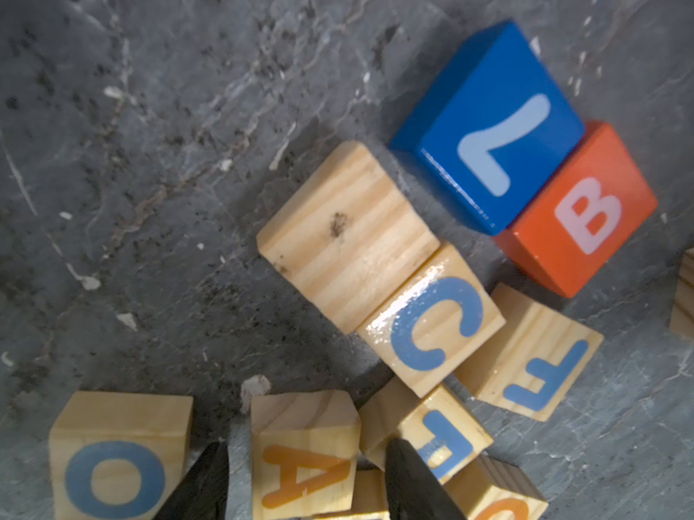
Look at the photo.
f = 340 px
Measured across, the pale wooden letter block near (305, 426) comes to 29 millimetres.
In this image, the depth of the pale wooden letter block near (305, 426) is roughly 88 millimetres.
